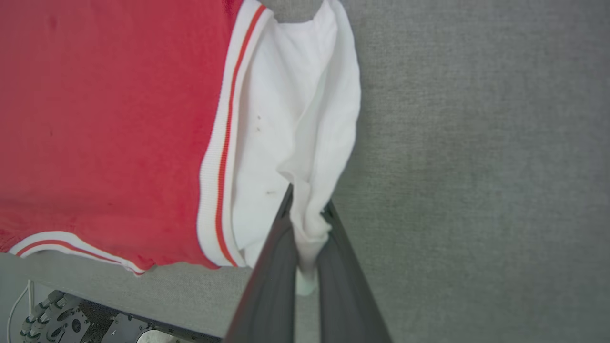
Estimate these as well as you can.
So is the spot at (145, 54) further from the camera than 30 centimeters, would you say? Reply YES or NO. NO.
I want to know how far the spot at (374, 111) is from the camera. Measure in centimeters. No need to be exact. ~12 centimeters.
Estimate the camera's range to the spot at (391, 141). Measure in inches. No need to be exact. ~5 inches.
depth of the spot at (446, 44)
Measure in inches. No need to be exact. ~5 inches.
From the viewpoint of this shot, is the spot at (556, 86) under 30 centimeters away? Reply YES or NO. YES.
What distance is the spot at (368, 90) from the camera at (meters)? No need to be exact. ~0.13 meters.
